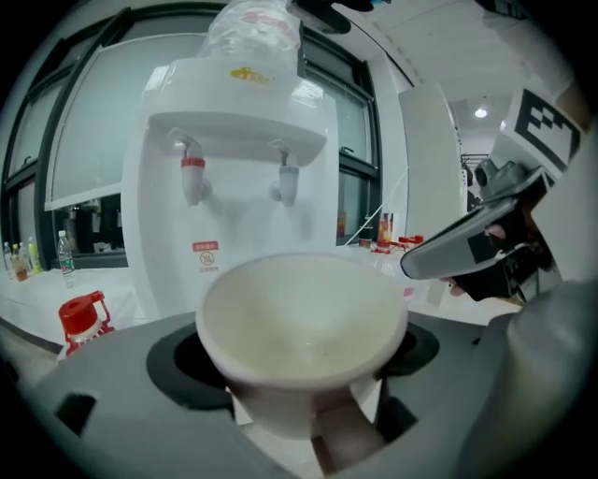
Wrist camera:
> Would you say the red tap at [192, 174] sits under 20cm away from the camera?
yes
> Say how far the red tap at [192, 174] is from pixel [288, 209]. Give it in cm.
13.7cm
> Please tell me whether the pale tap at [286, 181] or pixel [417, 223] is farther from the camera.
pixel [417, 223]
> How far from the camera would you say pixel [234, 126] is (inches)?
5.4in
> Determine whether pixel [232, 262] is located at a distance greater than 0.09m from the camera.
yes
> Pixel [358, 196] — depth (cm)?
133.1cm
